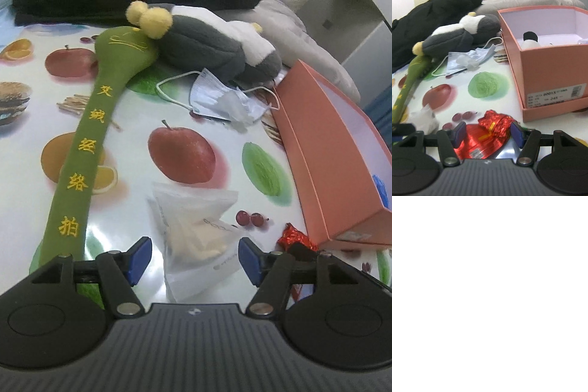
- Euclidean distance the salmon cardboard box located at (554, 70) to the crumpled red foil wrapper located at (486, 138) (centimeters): 10.9
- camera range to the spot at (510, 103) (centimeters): 22.8
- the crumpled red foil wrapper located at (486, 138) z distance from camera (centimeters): 14.1
